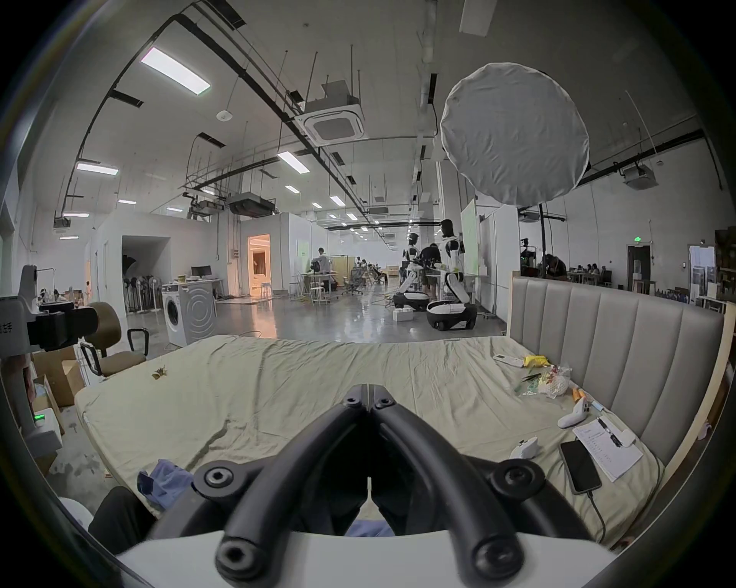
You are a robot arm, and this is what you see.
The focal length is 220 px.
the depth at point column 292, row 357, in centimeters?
Approximately 98.9 centimeters.
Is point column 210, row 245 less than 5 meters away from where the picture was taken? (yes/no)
No.
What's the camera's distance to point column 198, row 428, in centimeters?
Approximately 41.1 centimeters.
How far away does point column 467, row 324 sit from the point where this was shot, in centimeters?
Approximately 280.7 centimeters.
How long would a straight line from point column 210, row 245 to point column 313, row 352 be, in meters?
Approximately 8.186 meters.
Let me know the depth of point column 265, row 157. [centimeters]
Approximately 581.5 centimeters.
